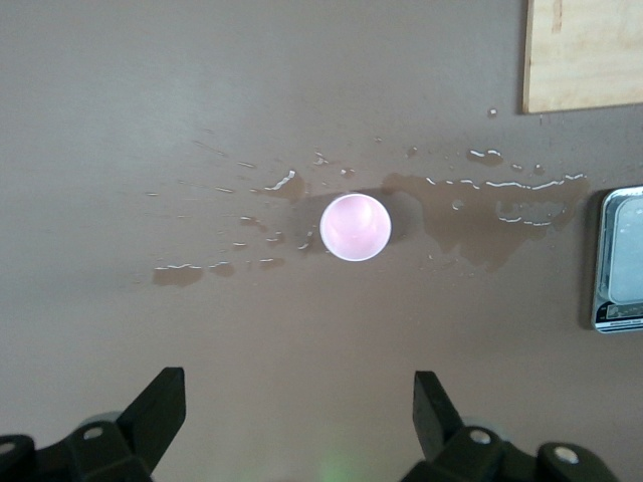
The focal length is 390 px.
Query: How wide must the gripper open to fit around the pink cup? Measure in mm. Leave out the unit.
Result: 79
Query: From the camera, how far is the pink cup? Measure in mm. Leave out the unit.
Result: 485
